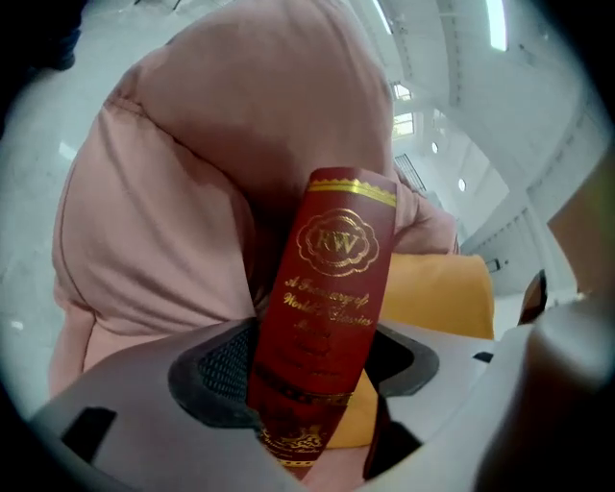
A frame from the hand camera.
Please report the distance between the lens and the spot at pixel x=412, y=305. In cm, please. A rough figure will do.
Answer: It's 19 cm away.
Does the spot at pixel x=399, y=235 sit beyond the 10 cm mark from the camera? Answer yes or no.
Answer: Yes.
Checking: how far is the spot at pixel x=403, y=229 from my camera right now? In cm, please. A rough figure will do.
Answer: The spot at pixel x=403, y=229 sits about 29 cm away.
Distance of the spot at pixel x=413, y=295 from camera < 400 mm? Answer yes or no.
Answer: Yes.
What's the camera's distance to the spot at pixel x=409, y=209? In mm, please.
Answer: The camera is 249 mm from the spot at pixel x=409, y=209.
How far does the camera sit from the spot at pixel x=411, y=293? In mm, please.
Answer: That's 193 mm.
